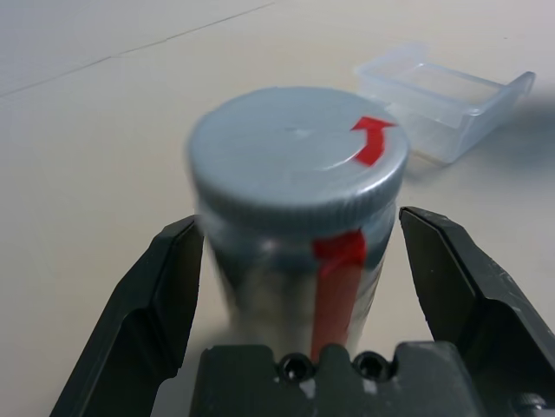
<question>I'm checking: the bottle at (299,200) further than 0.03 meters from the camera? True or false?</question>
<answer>True</answer>
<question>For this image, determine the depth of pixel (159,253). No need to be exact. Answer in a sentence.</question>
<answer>The depth is 0.09 meters.</answer>
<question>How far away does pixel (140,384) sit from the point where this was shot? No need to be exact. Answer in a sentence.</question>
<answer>Its depth is about 0.08 meters.</answer>
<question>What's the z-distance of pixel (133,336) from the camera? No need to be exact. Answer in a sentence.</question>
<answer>Its depth is about 0.08 meters.</answer>
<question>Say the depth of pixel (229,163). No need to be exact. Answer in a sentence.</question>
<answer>I'd estimate 0.08 meters.</answer>
